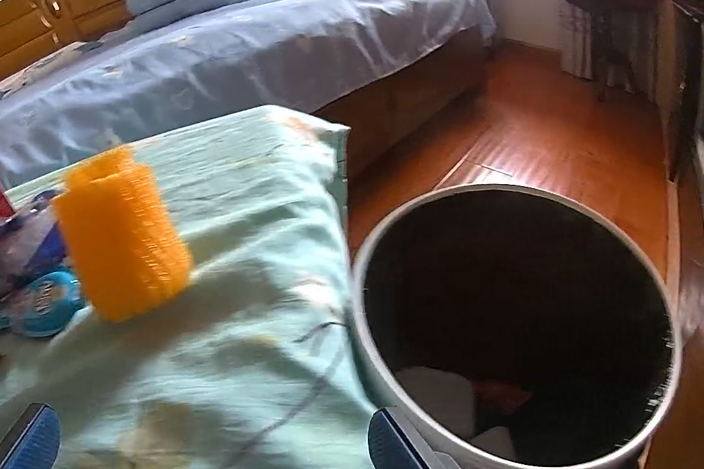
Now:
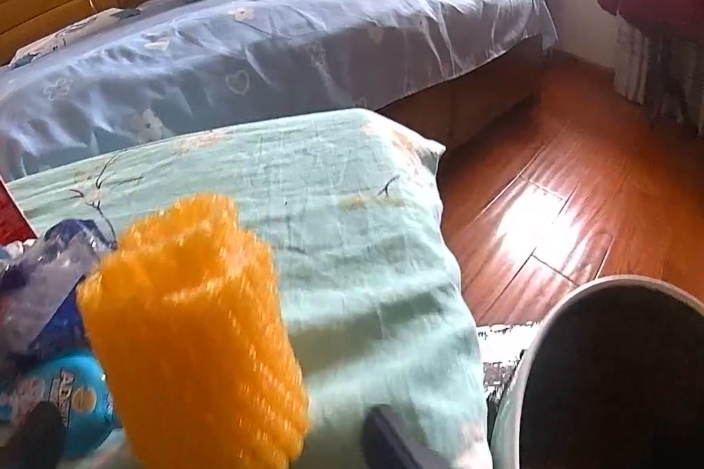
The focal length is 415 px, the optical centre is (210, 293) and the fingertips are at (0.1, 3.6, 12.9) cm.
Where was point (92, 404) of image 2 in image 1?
[64, 294]
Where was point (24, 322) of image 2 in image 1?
[20, 253]
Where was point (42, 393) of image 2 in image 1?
[31, 298]
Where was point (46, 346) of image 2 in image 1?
[35, 269]
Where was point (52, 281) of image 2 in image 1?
[39, 225]
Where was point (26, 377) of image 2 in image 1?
[21, 291]
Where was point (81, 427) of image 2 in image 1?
[56, 307]
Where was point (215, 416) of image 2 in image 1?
[123, 251]
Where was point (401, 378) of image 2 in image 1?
[255, 248]
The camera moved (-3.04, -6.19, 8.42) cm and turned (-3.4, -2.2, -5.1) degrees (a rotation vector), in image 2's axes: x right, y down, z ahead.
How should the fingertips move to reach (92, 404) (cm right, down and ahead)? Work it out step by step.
Match in image 1: (64, 294)
Lens distortion: small
With the camera's turn undone = (64, 294) rotated by (3.4, 2.2, 5.1) degrees = (83, 257)
Shift in y = 257 - 404 = -147 px
Pixels from centre = 257 - 293 = -36 px
Depth = (focal length * move down - pixels from centre * move ahead) / shift = (415 * (-6.19) - (-36) * 8.42) / (-147) = (-2568.85 - (-303.12)) / (-147) = -2265.73 / (-147) = 15.4 cm
Right of the camera: about -4.6 cm
Down from the camera: about 4.4 cm
From the fingertips = (right, down, depth) - fingertips = (-4.6, 4.4, 15.4) - (0.1, 3.6, 12.9) = (-4.7, 0.8, 2.5) cm
Would closing now pinch that exact spot? no
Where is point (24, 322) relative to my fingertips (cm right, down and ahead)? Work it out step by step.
Match in image 1: (20, 253)
Lens distortion: too large to triangulate
Depth by eye: about 15.9 cm
Right of the camera: about -7.7 cm
Down from the camera: about 1.2 cm
From the fingertips = (right, down, depth) - fingertips = (-7.7, 1.2, 15.9) - (0.1, 3.6, 12.9) = (-7.8, -2.4, 3.0) cm
Would closing now pinch that exact spot? no
